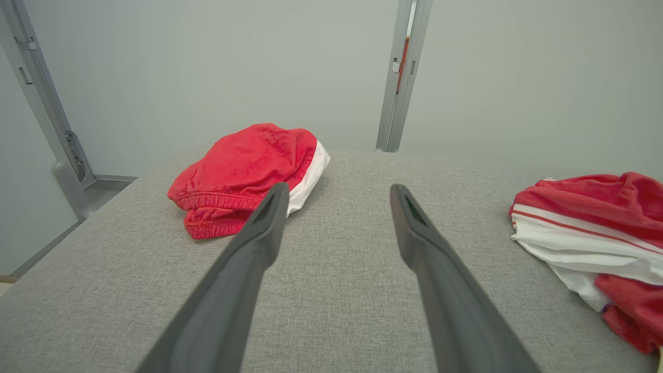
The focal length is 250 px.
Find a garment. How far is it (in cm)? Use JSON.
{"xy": [265, 156], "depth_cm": 30.7}
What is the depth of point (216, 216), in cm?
24.7
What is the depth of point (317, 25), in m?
0.624
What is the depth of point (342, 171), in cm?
38.2
